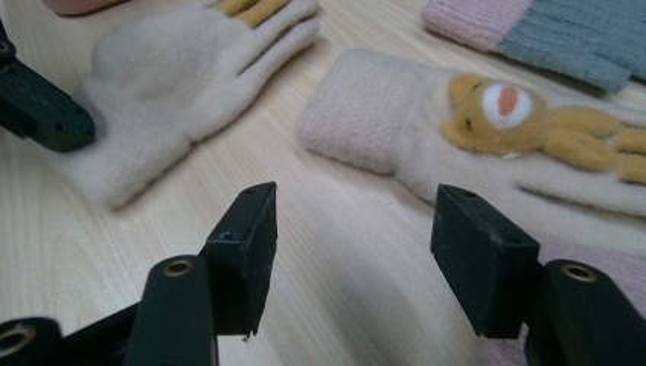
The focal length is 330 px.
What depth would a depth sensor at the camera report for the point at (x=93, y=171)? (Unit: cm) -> About 16.0 centimeters
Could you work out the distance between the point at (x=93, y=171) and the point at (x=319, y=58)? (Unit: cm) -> About 14.2 centimeters
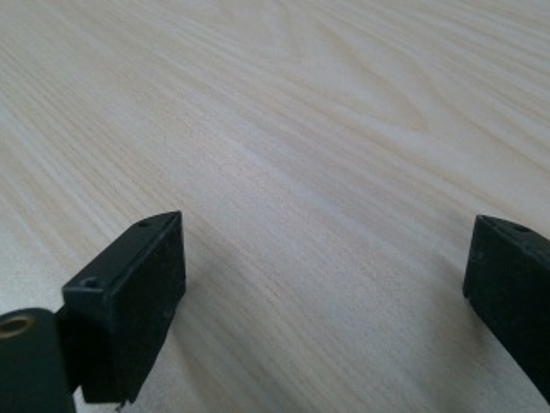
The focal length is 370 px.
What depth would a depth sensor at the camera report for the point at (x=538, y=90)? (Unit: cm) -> About 13.8 centimeters
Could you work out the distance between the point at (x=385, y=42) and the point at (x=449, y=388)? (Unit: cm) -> About 12.9 centimeters
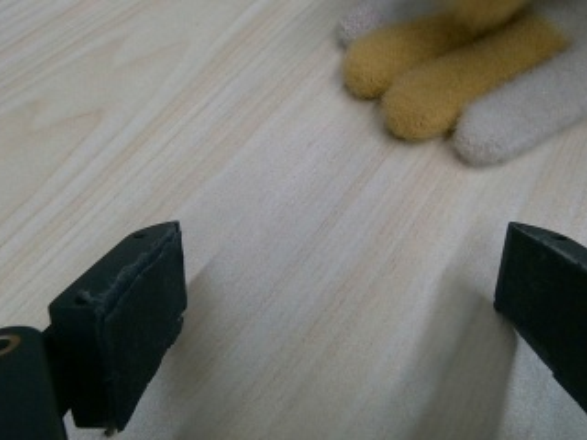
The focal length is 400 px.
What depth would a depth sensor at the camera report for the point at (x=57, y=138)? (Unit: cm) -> About 13.1 centimeters
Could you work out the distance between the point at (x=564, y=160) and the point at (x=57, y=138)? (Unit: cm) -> About 16.2 centimeters
